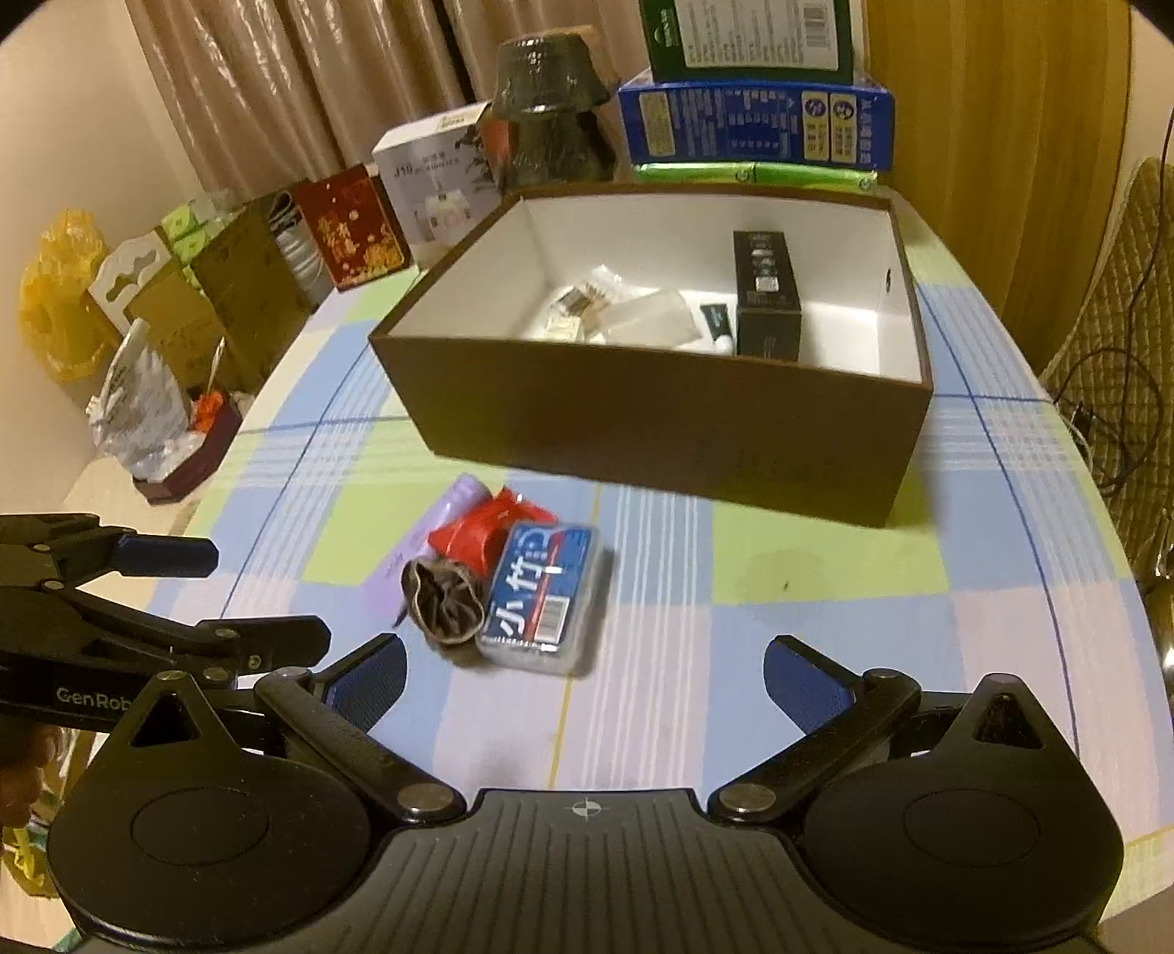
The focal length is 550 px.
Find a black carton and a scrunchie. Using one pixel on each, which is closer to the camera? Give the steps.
Black carton: pixel (767, 293), depth ≈ 34.1 cm
Scrunchie: pixel (444, 599), depth ≈ 29.1 cm
Comparison: 29.1 < 34.1
Answer: scrunchie
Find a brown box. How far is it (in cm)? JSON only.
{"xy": [660, 434], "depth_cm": 31.2}
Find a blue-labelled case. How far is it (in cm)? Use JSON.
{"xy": [543, 595], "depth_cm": 29.1}
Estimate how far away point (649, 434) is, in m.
0.315
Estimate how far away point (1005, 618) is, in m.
0.250
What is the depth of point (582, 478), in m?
0.377
